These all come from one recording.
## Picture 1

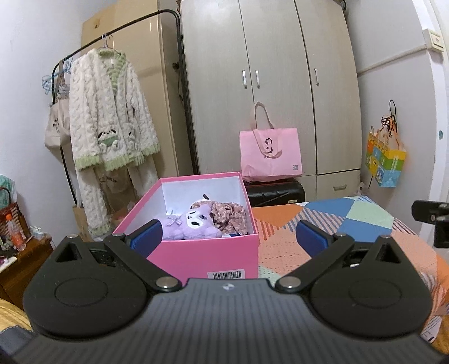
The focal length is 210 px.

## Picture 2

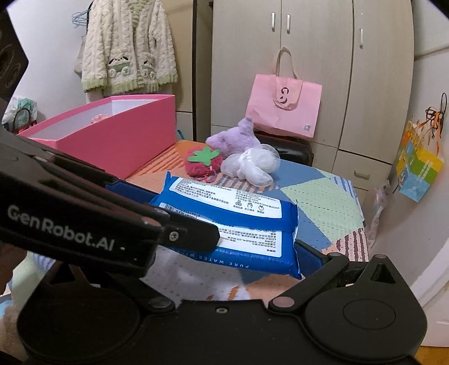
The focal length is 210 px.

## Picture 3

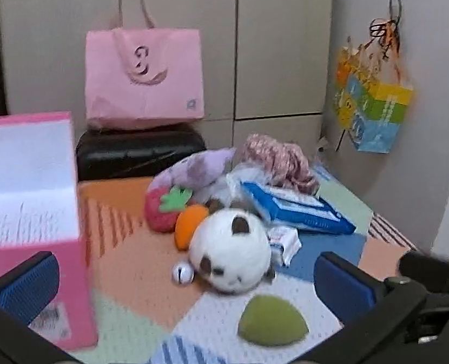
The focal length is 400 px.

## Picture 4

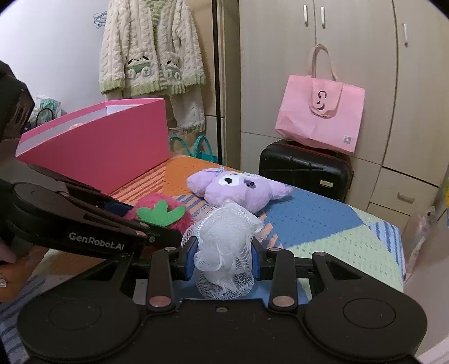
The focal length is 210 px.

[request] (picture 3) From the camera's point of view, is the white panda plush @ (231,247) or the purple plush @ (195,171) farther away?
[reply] purple plush
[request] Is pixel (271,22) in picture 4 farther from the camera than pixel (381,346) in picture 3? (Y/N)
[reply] Y
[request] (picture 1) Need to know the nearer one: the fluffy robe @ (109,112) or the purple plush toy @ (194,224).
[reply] purple plush toy
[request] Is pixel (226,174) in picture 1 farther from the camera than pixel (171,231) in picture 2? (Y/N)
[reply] Y
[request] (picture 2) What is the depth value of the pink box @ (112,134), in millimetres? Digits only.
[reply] 269
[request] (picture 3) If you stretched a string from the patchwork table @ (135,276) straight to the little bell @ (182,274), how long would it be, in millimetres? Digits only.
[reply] 48
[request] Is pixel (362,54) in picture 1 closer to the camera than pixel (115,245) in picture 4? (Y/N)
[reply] N
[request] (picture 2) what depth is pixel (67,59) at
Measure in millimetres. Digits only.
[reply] 936
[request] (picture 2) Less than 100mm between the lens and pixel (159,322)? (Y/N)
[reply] Y
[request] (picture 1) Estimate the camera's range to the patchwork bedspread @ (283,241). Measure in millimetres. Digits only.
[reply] 400
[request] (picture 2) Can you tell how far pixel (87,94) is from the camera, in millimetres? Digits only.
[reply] 796
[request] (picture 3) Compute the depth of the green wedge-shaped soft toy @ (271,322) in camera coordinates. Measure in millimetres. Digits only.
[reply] 306
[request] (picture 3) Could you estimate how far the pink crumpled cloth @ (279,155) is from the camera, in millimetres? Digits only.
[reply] 497
